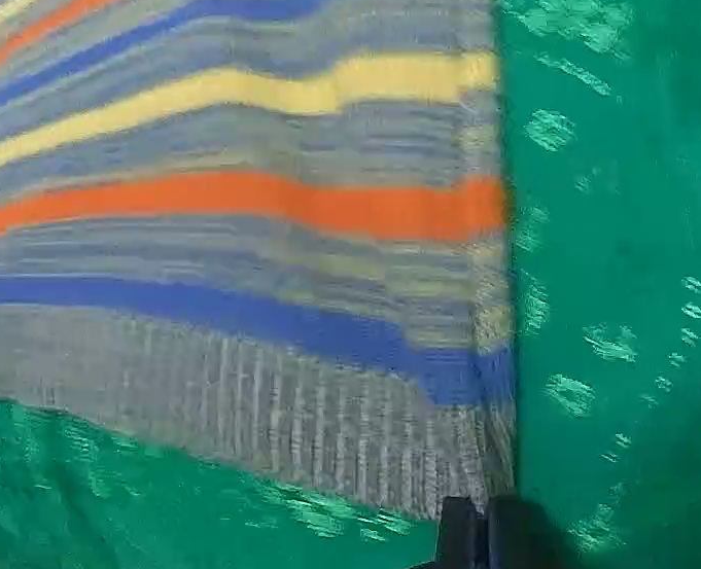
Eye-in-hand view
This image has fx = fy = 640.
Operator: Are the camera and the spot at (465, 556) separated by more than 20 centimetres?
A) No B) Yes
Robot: A) No
